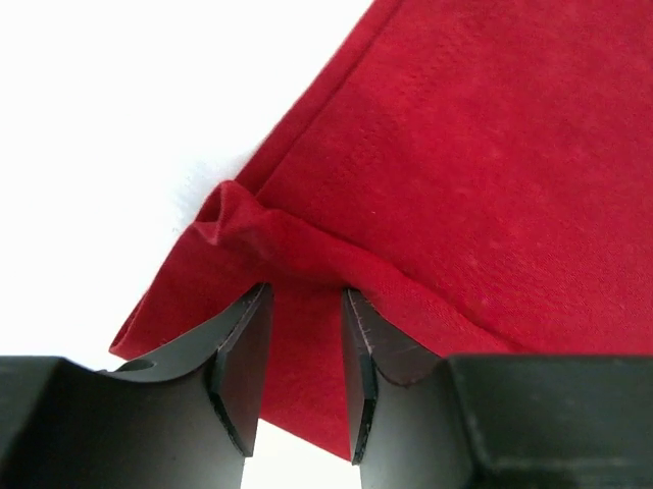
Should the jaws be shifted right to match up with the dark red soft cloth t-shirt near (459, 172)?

yes

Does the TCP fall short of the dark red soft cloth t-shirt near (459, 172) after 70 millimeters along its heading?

no

